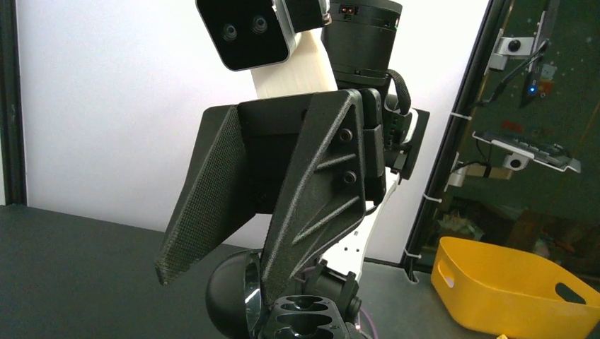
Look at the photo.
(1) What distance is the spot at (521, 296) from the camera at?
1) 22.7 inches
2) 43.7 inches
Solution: 1)
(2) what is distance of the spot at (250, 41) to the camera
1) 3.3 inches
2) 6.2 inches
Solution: 2)
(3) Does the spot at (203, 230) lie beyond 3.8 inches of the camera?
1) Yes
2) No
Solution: 1)
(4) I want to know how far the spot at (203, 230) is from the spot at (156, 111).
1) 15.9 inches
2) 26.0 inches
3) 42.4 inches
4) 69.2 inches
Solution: 2)
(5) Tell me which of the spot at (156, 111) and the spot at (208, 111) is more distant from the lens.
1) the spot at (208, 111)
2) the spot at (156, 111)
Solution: 2)
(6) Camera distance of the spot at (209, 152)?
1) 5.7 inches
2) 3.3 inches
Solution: 1)
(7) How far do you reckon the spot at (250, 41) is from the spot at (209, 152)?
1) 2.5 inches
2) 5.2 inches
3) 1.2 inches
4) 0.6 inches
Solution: 1)
